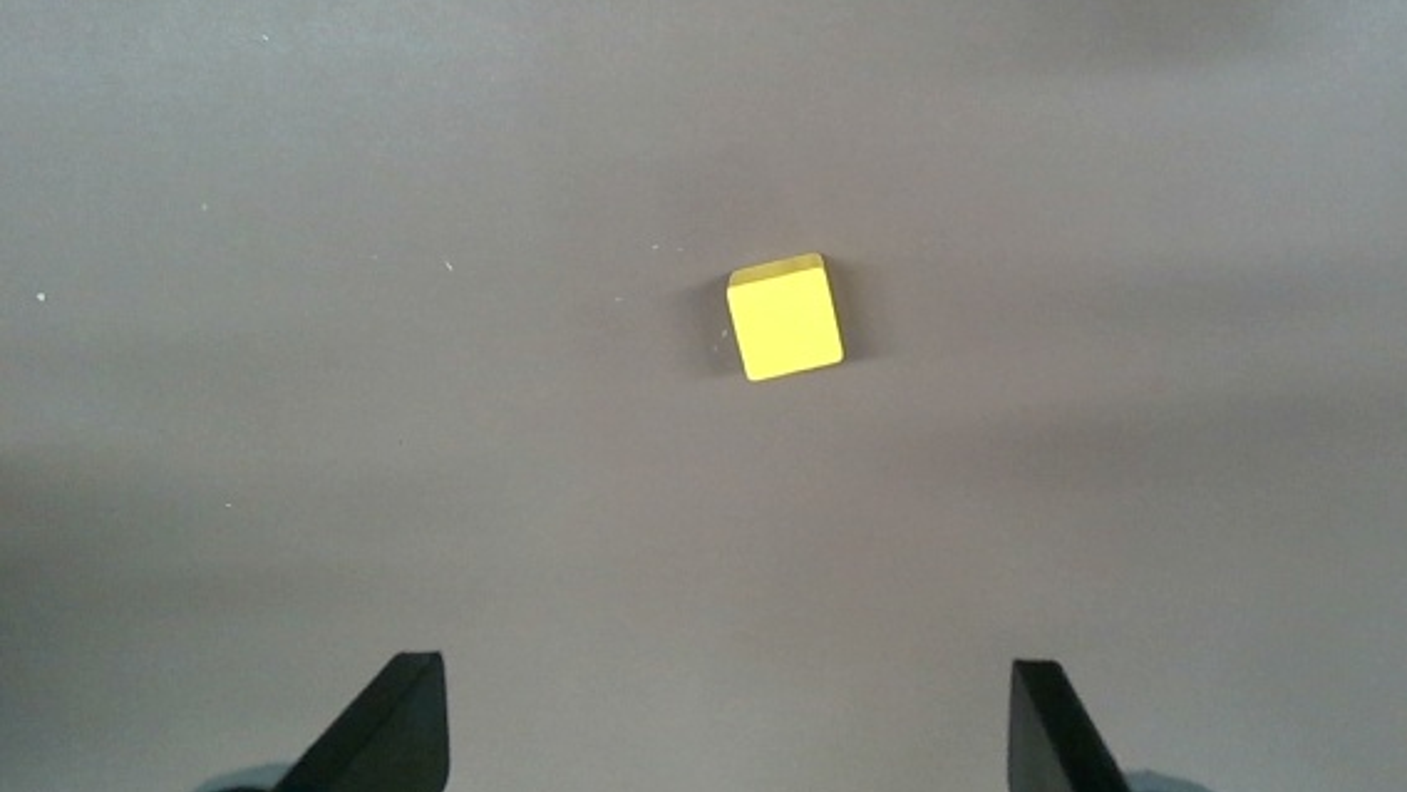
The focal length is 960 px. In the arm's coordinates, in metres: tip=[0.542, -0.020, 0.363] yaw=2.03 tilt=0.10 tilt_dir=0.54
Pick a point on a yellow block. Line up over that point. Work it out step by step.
Yellow block: pixel (780, 304)
Spot straight below the gripper: (766, 320)
Offset right in the image ≈ 0.006 m
Offset up in the image ≈ 0.008 m
Image right, in the arm's axes = (cos(yaw), sin(yaw)) = (cos(2.03), sin(2.03)) = (-0.443, 0.896)
Image up, in the arm's axes = (-sin(yaw), cos(yaw)) = (-0.896, -0.443)
Move = offset right * image right + offset up * image up = 0.006 * (-0.443, 0.896) + 0.008 * (-0.896, -0.443) = (-0.010, 0.002) m
Target = tip + move = (0.542, -0.020) + (-0.010, 0.002) = (0.532, -0.018) m
Distance to move = sqrt((-0.010)^2 + 0.002^2) = 0.010 m
Already lined up (within 0.02 m)? 0.010 < 0.02, so yes
